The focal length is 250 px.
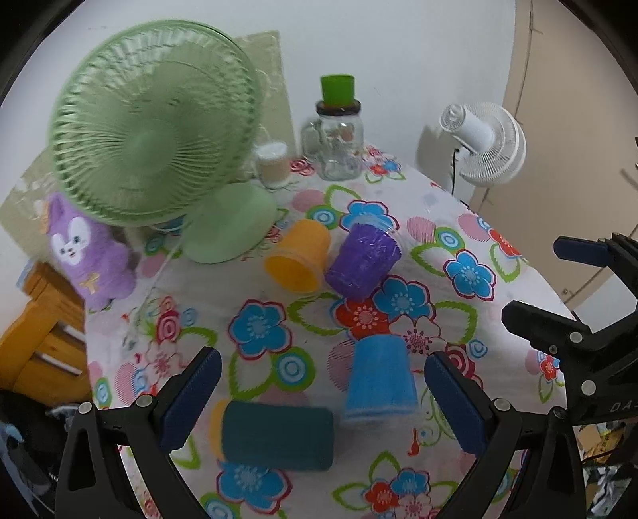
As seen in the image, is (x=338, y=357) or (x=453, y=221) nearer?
(x=338, y=357)

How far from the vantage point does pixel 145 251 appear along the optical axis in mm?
375

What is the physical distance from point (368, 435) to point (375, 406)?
0.249 ft

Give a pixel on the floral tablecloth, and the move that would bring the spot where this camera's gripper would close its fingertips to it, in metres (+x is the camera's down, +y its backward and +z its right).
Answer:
(459, 248), offset (-0.080, -0.193, 0.207)

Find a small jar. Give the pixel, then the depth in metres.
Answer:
[273, 164], 0.381 metres

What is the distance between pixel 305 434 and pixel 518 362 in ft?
0.890

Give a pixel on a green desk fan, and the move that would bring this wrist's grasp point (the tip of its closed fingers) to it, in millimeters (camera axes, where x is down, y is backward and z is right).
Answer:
(160, 148), offset (-140, -16, -130)

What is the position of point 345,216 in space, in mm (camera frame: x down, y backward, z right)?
(-96, -371, 37)

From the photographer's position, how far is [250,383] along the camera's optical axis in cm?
24.9

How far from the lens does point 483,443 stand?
2.08 inches

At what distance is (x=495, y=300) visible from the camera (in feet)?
0.898

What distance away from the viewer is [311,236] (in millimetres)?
278

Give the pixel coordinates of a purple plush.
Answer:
[90,252]

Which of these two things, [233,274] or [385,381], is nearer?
[385,381]

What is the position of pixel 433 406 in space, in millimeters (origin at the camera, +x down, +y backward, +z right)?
(138, -218, 121)

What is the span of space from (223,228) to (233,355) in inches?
7.53

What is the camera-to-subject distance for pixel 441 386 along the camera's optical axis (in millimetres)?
91

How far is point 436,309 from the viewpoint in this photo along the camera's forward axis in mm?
277

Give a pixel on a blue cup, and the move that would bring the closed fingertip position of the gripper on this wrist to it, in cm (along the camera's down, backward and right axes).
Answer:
[381, 379], offset (4.9, -5.5, 5.0)

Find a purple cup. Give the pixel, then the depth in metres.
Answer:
(363, 260), 0.258 metres

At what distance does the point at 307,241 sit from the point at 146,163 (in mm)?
185

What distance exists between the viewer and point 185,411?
72 millimetres

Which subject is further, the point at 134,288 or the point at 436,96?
the point at 436,96
